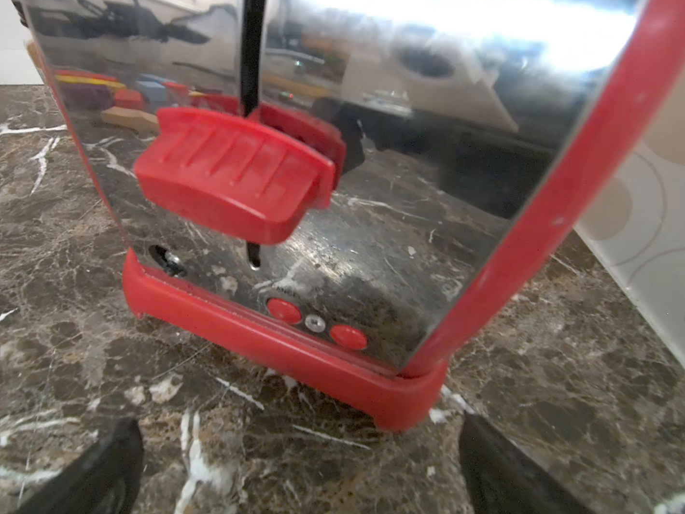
Q1. Give the distance from the end effector fingertips to the red toaster @ x=233, y=182. (in cm) Digits only.
A1. 7.1

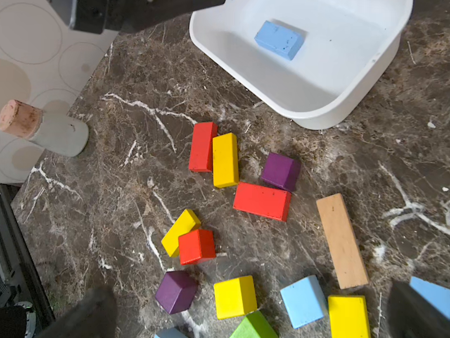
Q2. Give the distance from the end effector fingertips to the purple cube. (in cm) Digits only.
A2. 19.4

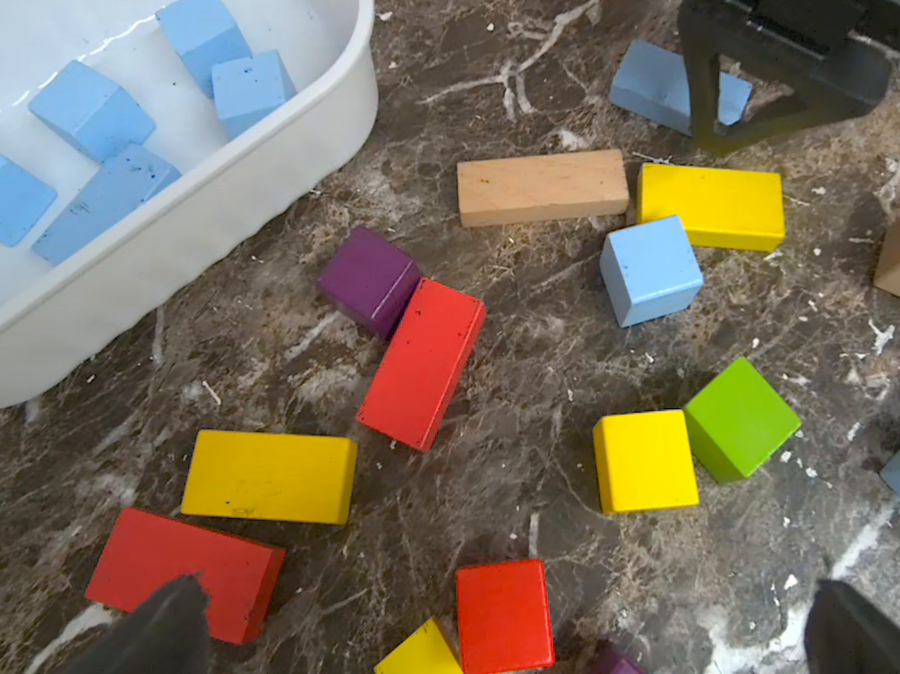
Q3. Give the distance from the end effector fingertips to the white tub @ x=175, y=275. (in cm) Digits only.
A3. 20.9

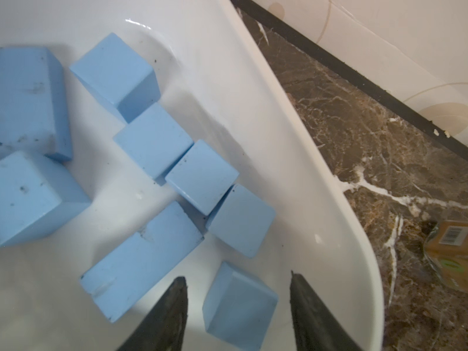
Q4. Give the distance from the end effector fingertips to the blue cube @ x=238, y=306. (in cm) Digits only.
A4. 1.5

